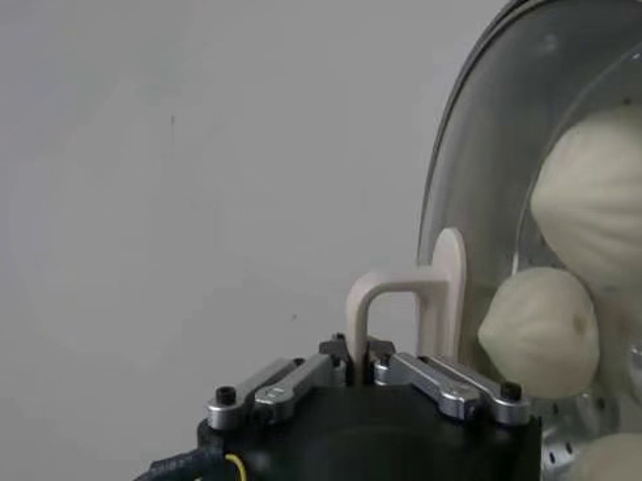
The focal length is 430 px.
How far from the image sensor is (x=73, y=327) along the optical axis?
19.80 inches

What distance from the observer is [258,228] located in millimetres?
500

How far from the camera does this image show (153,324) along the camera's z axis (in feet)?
1.662

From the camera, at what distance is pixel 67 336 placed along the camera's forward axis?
1.652ft

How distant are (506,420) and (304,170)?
383 mm

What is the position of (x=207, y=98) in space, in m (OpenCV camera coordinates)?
(-0.127, -0.158, 0.484)

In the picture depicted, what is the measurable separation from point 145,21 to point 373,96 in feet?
0.859

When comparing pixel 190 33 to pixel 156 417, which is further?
pixel 156 417

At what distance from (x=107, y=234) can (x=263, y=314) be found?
19.9cm

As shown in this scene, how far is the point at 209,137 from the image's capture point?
489 mm

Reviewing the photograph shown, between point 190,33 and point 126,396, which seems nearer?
point 190,33

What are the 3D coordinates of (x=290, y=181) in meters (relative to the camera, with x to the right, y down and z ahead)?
(-0.034, -0.068, 0.495)

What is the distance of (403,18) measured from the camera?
482 mm

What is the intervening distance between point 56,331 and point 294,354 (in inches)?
10.97

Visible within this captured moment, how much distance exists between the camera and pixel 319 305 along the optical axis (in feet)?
1.678

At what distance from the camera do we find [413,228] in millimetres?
504
